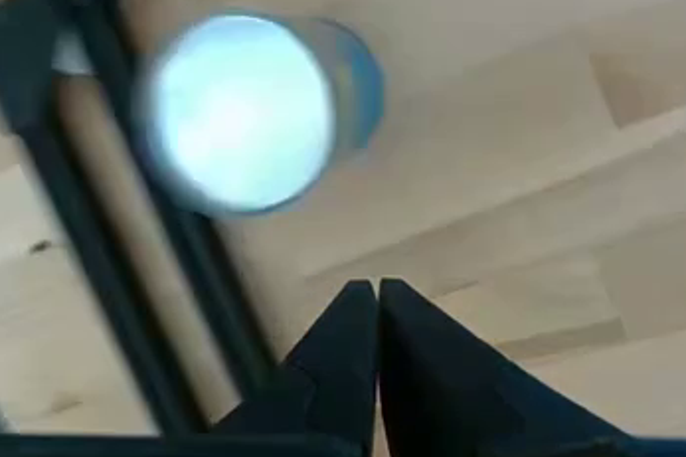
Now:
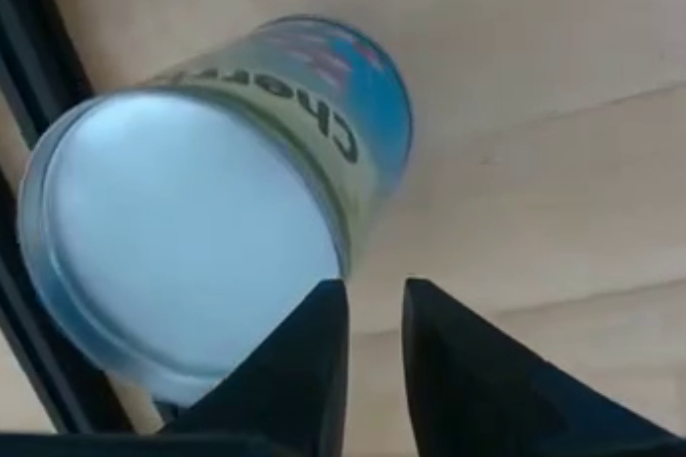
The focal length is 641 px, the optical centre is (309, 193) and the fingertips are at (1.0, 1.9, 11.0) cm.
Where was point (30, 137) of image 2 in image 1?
[115, 122]
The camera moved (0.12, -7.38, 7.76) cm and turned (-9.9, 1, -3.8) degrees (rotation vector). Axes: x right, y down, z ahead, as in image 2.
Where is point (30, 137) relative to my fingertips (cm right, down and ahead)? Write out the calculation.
Same point in image 1: (115, 122)
Lens distortion: small
Corrected for the turn = (115, 122) rotated by (9.9, -1, 3.8) degrees = (104, -8)
Parallax in y = -8 - 137 = -145 px
Pixels from centre = -8 - 193 = -201 px
Depth = (focal length × move down - pixels from centre × move ahead) / parallax = (641 × (-7.38) - (-201) × 7.76) / (-145) = (-4730.58 - (-1559.76)) / (-145) = -3170.82 / (-145) = 21.9 cm
Right of the camera = (x - centre x) × depth / focal length = (30 - 309) × 21.9 / 641 = -9.5 cm
Down from the camera = (y - centre y) × depth / focal length = (137 - 193) × 21.9 / 641 = -1.9 cm
Offset = (right, down, depth) - fingertips = (-9.5, -1.9, 21.9) - (1.0, 1.9, 11.0) = (-10.5, -3.8, 10.9) cm
Would the fingertips close on that exact spot? no
